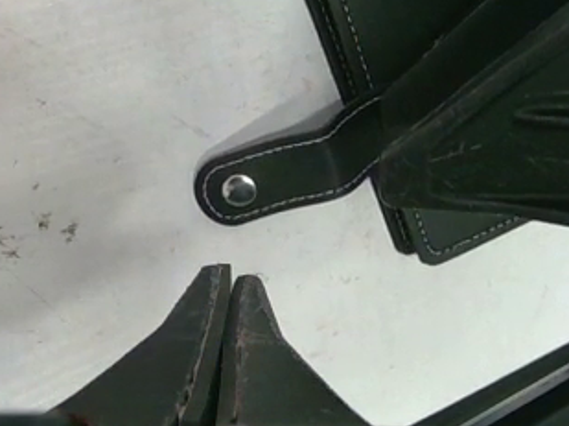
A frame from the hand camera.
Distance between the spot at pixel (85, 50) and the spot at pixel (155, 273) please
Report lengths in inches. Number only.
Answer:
2.5
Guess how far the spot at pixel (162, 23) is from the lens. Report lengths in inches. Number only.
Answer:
7.4
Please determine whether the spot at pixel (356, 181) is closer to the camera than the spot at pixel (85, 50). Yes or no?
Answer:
no
